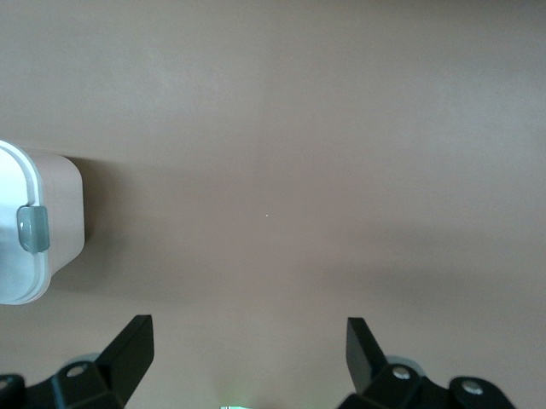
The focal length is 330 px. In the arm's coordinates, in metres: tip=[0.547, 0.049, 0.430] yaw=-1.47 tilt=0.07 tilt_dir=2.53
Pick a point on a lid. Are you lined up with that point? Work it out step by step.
Lid: pixel (26, 276)
Where the gripper would land: (278, 198)
Gap right in the image ~ -0.342 m
Gap up in the image ~ -0.082 m
Image right, in the arm's axes = (cos(yaw), sin(yaw)) = (cos(-1.47), sin(-1.47)) = (0.101, -0.995)
Image up, in the arm's axes = (-sin(yaw), cos(yaw)) = (0.995, 0.101)
Move = gap right * image right + gap up * image up = -0.342 * (0.101, -0.995) + (-0.082) * (0.995, 0.101) = (-0.116, 0.332) m
New position = tip + move = (0.547, 0.049) + (-0.116, 0.332) = (0.431, 0.381) m
Distance to move = sqrt((-0.116)**2 + 0.332**2) = 0.352 m
Lined up (within 0.02 m)? 0.352 >= 0.02, so no
